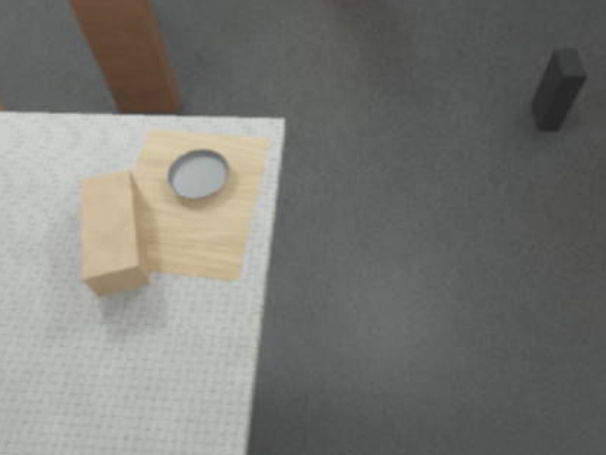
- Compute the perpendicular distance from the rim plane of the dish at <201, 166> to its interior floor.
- Approx. 16 mm.
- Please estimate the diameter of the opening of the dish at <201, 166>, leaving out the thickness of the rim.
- Approx. 138 mm.
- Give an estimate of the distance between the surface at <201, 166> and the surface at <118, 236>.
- Approx. 268 mm.
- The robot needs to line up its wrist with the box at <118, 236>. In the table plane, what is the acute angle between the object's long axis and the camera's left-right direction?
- Approx. 75°.
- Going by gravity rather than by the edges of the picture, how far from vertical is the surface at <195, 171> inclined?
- Approx. 90°.
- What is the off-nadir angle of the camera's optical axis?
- Approx. 33°.
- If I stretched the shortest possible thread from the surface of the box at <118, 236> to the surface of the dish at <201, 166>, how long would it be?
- Approx. 65 mm.
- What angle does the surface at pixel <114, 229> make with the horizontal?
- Approx. 0°.
